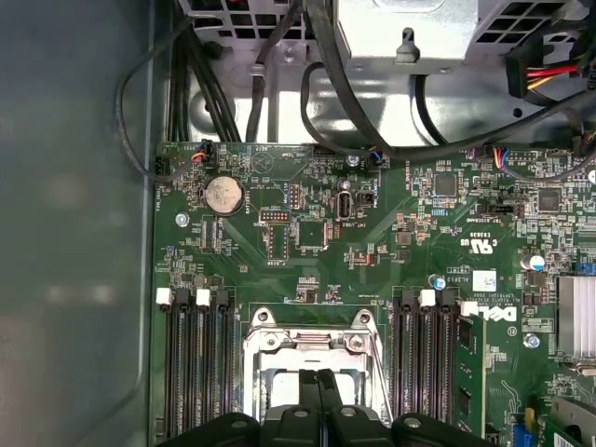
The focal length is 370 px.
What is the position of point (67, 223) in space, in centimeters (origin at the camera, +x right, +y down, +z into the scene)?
(-8.5, -0.2, 13.5)

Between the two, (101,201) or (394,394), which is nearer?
(101,201)

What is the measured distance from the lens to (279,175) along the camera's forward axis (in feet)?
0.677

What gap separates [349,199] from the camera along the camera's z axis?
19.2cm

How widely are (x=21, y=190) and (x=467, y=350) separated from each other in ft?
0.650

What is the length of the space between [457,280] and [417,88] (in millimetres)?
113

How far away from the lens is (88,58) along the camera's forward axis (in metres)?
0.146

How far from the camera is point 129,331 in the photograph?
186 millimetres

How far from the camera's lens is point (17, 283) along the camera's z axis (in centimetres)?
11.1

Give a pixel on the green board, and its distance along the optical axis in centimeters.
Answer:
[308, 234], 20.5 centimeters

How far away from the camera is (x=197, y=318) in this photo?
20.0 centimetres

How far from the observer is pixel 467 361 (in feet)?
0.600

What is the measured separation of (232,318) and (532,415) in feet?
0.546

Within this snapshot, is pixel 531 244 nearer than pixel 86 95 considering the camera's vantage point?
No

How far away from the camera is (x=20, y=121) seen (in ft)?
0.366

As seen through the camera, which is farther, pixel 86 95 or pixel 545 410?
pixel 545 410

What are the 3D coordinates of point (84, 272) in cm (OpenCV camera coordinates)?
(-8.6, 1.8, 14.6)

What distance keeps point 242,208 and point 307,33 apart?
10.5 cm
